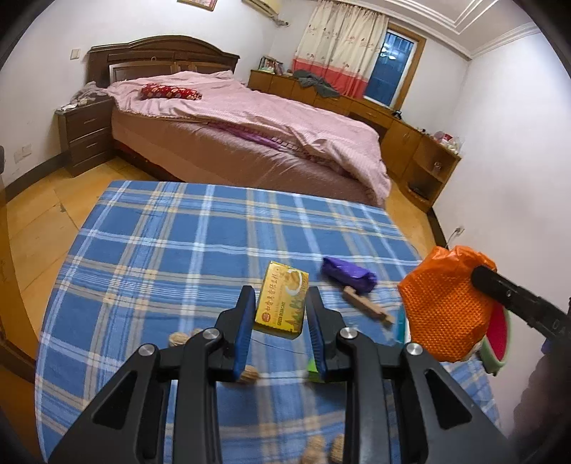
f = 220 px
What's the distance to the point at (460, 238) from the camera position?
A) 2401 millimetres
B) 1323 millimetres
B
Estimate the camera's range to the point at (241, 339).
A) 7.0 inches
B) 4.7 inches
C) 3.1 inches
C
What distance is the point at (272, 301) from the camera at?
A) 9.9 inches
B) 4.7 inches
B
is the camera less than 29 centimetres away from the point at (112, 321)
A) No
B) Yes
B
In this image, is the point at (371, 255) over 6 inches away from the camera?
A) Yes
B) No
A
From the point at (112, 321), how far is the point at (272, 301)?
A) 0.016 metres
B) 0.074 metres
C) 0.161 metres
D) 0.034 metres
C
